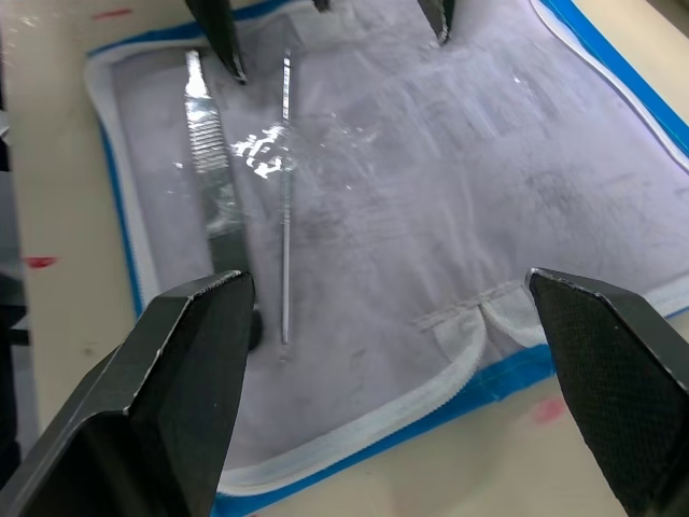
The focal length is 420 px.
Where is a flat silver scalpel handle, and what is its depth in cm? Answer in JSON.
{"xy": [210, 162], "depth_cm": 13.9}
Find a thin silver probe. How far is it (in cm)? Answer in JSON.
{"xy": [286, 205], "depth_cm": 13.2}
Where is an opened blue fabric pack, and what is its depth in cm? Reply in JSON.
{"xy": [410, 217], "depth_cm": 13.0}
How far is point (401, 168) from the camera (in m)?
0.137
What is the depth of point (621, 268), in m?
0.122
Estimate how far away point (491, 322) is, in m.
0.116
